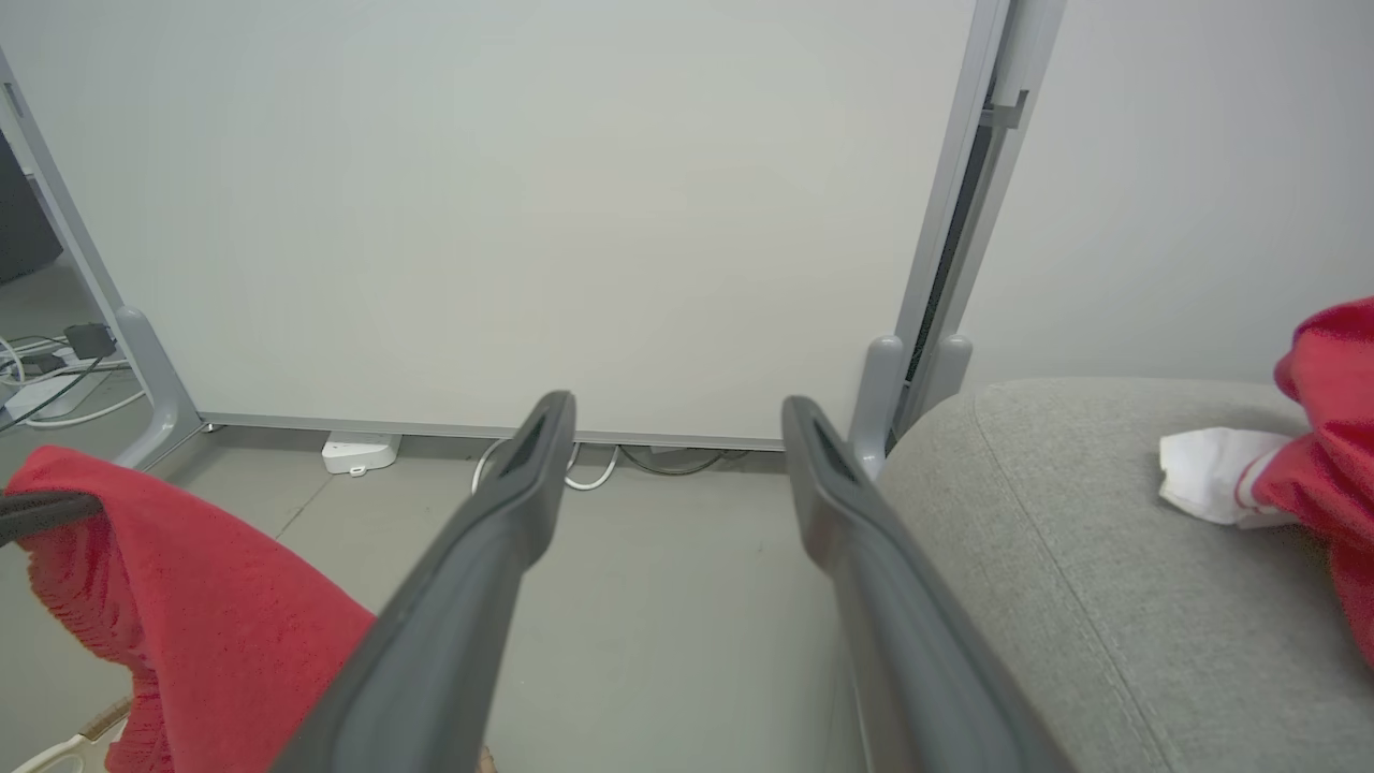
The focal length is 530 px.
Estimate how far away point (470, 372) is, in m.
0.663
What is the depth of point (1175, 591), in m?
0.199
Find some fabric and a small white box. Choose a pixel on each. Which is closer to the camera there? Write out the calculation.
Fabric: at (1161, 624), depth ≈ 19.2 cm
Small white box: at (360, 452), depth ≈ 73.9 cm
Compare the depths: 19.2 < 73.9
Answer: fabric
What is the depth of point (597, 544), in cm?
65.2
